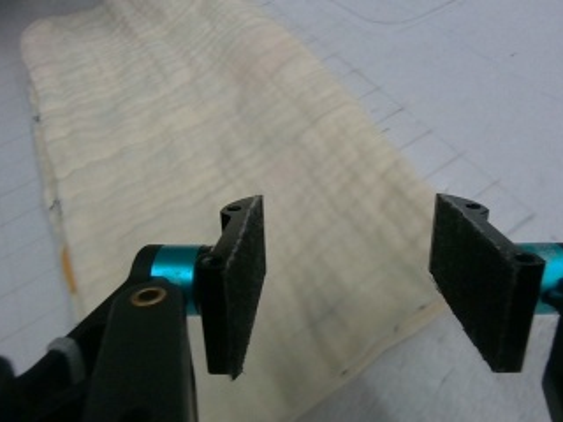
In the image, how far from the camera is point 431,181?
16.1 cm

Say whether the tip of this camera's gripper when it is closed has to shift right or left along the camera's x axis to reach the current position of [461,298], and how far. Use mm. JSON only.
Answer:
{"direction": "right", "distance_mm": 23}

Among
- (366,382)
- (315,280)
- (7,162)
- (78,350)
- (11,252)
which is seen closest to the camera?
(78,350)

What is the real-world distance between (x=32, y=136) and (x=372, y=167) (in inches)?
7.42

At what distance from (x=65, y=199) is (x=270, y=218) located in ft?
0.338

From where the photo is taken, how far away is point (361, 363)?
0.127 metres

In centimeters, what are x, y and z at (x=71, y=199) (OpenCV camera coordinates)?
(-10.1, -0.6, 19.1)

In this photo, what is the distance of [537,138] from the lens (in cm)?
16.3

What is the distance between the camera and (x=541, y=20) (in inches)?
8.14

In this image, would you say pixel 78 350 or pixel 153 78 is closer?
pixel 78 350

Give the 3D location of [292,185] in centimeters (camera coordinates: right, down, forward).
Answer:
(0.6, -1.1, 17.3)

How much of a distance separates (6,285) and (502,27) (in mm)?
282

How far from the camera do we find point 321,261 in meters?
0.150

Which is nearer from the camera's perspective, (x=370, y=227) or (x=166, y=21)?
(x=370, y=227)

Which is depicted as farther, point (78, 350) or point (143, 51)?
point (143, 51)

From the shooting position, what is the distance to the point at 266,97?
0.208 m

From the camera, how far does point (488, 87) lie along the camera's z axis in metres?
0.185

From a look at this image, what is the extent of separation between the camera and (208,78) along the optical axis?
0.743ft

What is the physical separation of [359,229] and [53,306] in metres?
0.127

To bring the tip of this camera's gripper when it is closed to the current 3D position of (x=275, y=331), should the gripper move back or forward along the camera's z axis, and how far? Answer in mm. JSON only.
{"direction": "forward", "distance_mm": 27}

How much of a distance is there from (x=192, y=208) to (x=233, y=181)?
0.86 inches

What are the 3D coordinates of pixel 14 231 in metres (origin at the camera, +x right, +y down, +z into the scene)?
(-0.123, 0.009, 0.186)

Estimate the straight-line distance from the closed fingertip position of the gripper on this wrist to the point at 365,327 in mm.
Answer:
43

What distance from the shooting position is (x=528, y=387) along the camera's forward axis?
113 millimetres

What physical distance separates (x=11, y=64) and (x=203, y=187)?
0.192 metres

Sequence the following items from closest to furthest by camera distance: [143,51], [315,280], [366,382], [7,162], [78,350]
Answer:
1. [78,350]
2. [366,382]
3. [315,280]
4. [7,162]
5. [143,51]

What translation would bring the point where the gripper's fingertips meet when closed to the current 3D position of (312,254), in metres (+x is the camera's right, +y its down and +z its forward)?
(-0.005, 0.011, 0.041)
